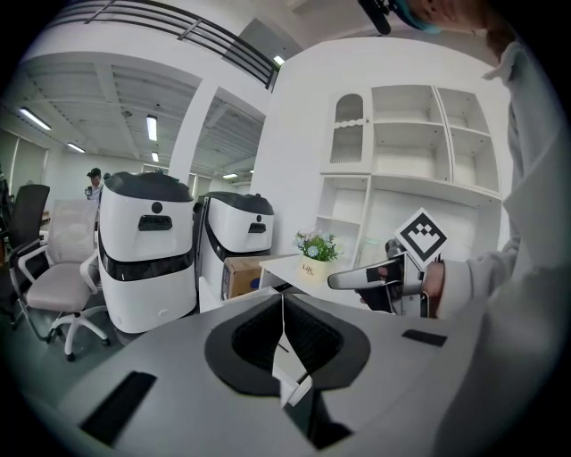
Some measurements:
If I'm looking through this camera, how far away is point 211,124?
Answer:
189.0cm
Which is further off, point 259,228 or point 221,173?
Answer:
Point 221,173
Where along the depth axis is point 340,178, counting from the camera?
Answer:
72.2cm
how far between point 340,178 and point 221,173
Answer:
556.7cm
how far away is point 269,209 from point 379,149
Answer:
92.3cm
